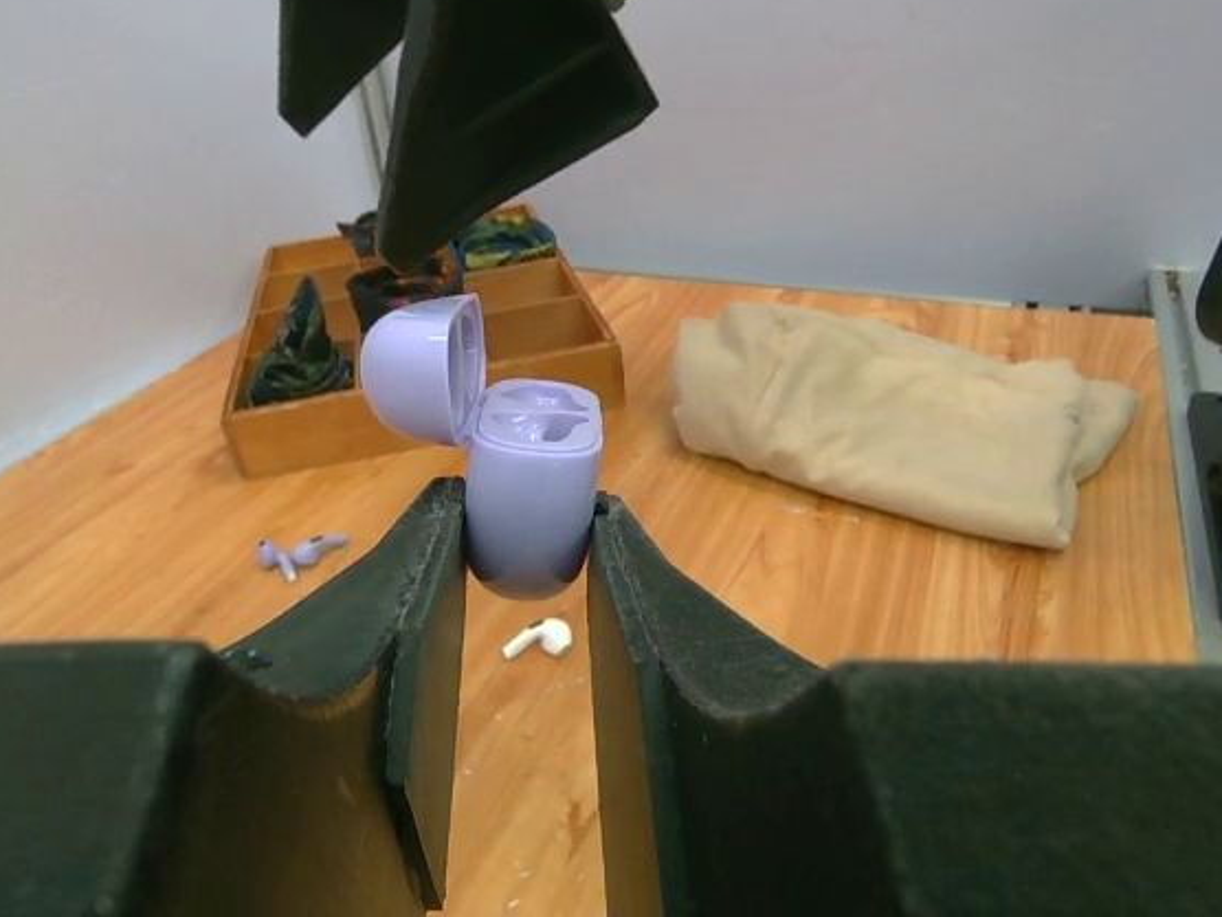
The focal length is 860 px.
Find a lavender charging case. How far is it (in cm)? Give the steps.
Location: (530, 432)
Opposite edges: (421, 301), (582, 561)
Size in the image = sqrt((582 - 421)**2 + (561 - 301)**2) = 306 px
Actual size ~ 4.8 cm
Depth = focal length * actual size / size in the image = 860 * 4.8 / 306 = 13.5 cm
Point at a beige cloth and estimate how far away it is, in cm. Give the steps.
Location: (882, 416)
Opposite edges: (675, 374), (1103, 465)
Size in the image = sqrt((1103 - 675)**2 + (465 - 374)**2) = 438 px
Actual size ~ 23.3 cm
Depth = focal length * actual size / size in the image = 860 * 23.3 / 438 = 45.7 cm
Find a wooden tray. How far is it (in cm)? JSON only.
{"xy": [546, 333], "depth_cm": 64.5}
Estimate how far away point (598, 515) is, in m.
0.128
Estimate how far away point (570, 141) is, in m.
0.220
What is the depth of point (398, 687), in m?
0.073
